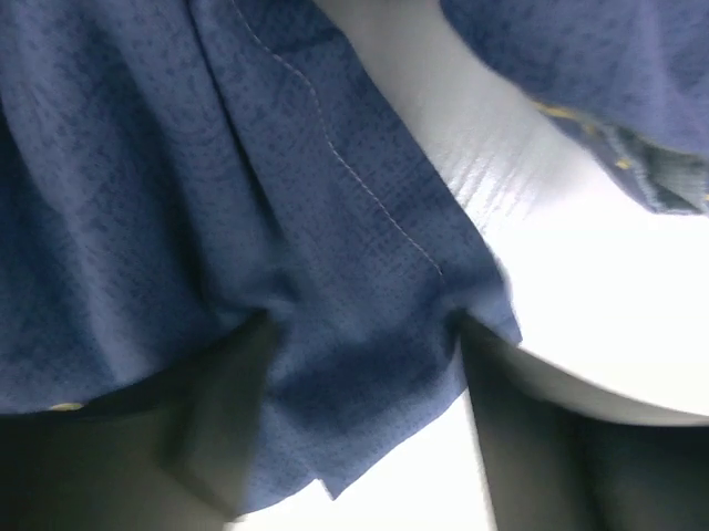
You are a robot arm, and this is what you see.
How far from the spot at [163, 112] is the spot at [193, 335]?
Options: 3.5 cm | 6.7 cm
6.7 cm
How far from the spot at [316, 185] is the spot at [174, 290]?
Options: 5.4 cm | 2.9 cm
5.4 cm
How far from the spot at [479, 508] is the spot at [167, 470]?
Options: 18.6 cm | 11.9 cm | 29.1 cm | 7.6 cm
18.6 cm
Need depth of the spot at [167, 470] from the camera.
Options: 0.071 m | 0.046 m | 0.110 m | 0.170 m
0.071 m
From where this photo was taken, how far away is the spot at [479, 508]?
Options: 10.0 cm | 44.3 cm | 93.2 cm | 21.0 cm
21.0 cm
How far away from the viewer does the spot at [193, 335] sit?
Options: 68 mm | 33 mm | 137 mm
137 mm
